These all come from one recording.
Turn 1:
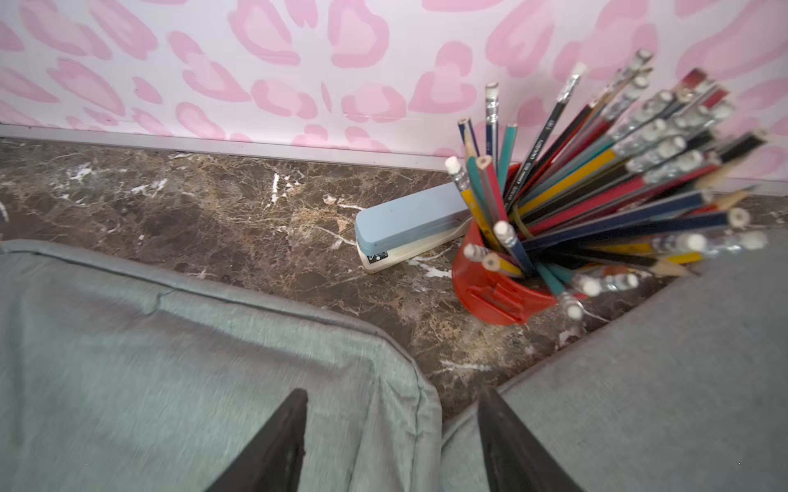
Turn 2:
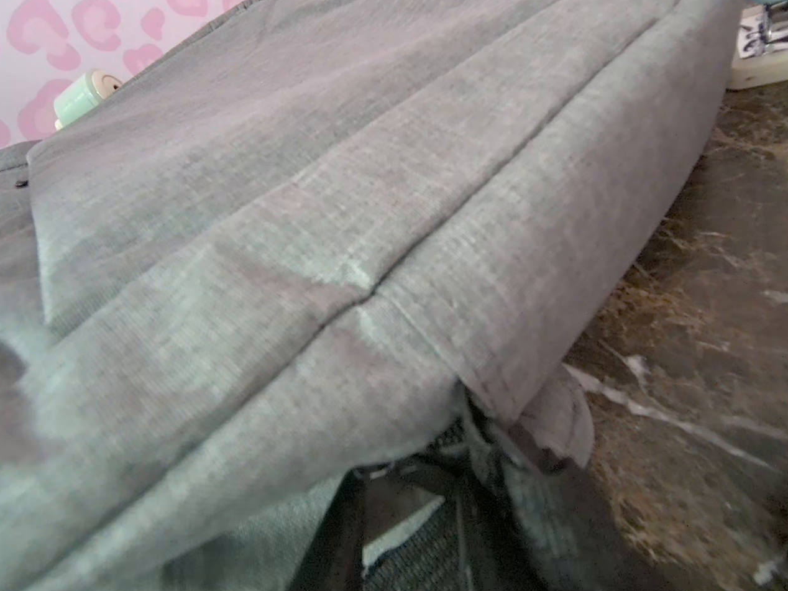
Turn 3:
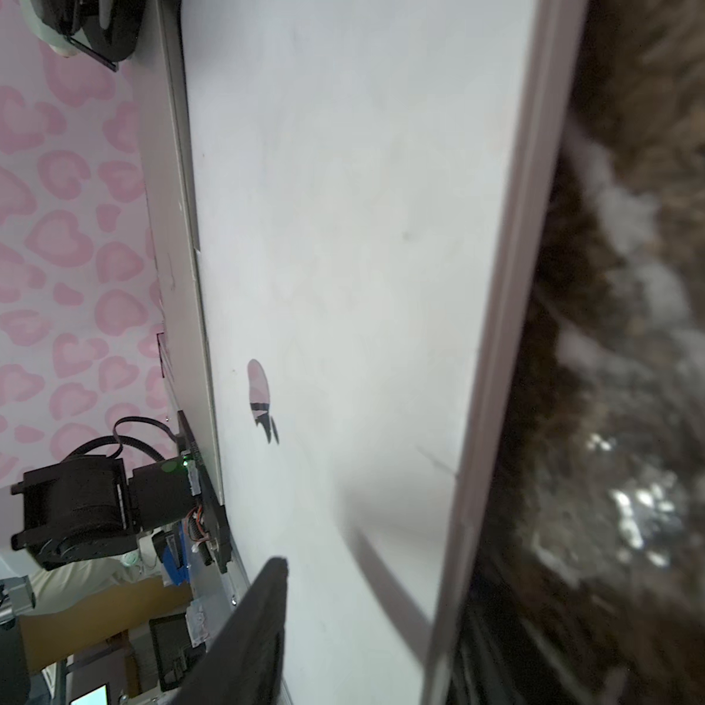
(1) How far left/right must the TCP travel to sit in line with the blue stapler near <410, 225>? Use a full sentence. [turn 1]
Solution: The off-center distance of the blue stapler near <410, 225> from the gripper centerline is 1.5 centimetres right.
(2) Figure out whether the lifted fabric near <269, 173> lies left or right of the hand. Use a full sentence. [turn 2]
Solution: The lifted fabric near <269, 173> is positioned to the gripper's left.
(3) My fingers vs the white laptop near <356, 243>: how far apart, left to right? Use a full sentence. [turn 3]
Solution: The side offset from the fingertips to the white laptop near <356, 243> works out to 0.3 centimetres left.
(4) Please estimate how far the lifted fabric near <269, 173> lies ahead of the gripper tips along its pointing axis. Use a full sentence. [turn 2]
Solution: Depth-wise, along the approach, the lifted fabric near <269, 173> lies in front of the fingers by 4.5 centimetres.
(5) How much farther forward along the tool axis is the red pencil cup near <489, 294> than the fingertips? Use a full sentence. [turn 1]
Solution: The fingertips would come level with the red pencil cup near <489, 294> after a forward move of 10.0 centimetres.
